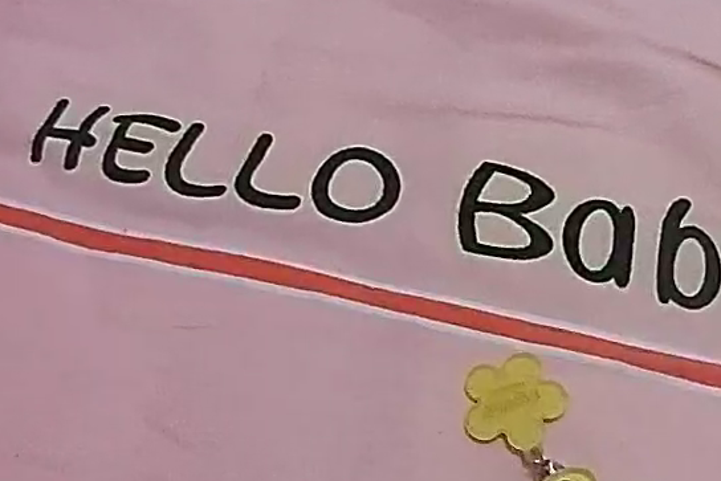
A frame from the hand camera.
Query: Set the gripper width for the yellow flower charm at <516, 399>: how wide is it? Tell me briefly.
Result: The yellow flower charm at <516, 399> measures 19 millimetres across.
